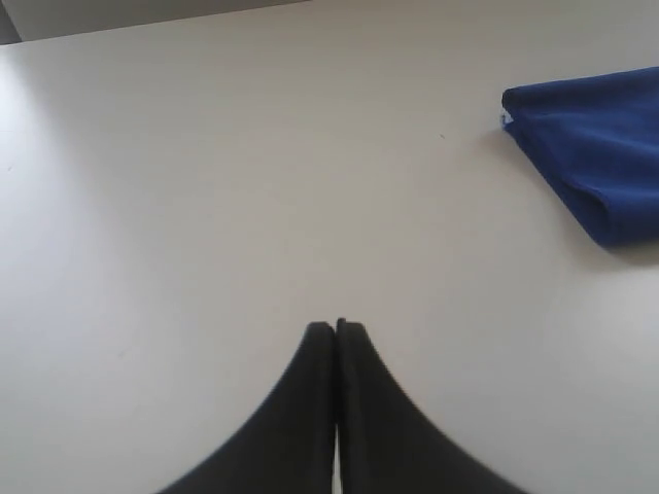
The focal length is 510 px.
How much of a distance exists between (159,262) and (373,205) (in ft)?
0.478

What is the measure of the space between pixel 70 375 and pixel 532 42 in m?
0.494

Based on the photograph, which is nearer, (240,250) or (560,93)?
(240,250)

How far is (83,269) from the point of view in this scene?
32.6 cm

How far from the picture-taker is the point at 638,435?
0.700ft

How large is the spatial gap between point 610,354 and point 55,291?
309 mm

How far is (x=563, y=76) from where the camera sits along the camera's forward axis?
0.454 m

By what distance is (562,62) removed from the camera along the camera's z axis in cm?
47.5

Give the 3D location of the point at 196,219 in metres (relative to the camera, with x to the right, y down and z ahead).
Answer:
(-0.092, -0.003, 0.354)

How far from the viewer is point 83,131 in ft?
1.535

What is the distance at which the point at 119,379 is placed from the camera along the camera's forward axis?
0.854 ft

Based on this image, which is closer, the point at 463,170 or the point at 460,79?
the point at 463,170

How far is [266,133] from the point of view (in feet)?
1.425

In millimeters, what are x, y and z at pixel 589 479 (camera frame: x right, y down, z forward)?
(104, 101, 203)

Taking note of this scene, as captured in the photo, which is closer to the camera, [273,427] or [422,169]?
[273,427]

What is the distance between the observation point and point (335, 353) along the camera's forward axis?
9.8 centimetres

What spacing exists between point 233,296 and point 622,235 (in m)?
0.227
